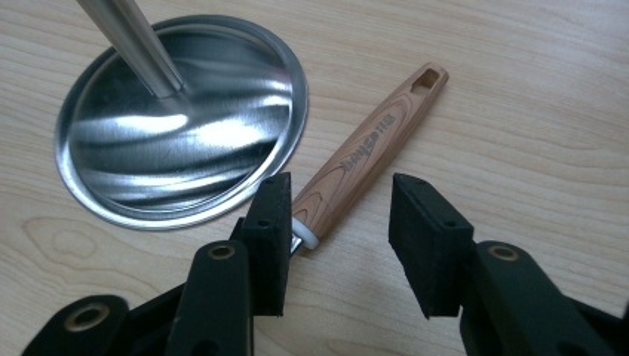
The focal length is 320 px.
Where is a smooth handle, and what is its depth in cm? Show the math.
Pixel: (125, 21)
Edges: (118, 53), (151, 27)
Size in the image = √((151 − 118)² + (53 − 27)²) = 42 px
Real size ≈ 1.9 cm
Distance = focal length × real size ÷ size in the image = 320 × 1.9 ÷ 42 = 14.5 cm
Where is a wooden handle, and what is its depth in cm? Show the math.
Pixel: (331, 193)
Edges: (355, 131), (389, 160)
Size in the image = √((389 − 355)² + (160 − 131)²) = 45 px
Real size ≈ 2.1 cm
Distance = focal length × real size ÷ size in the image = 320 × 2.1 ÷ 45 = 14.9 cm
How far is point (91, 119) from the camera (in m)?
0.182
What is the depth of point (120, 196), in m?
0.165
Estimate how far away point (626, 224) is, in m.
0.146
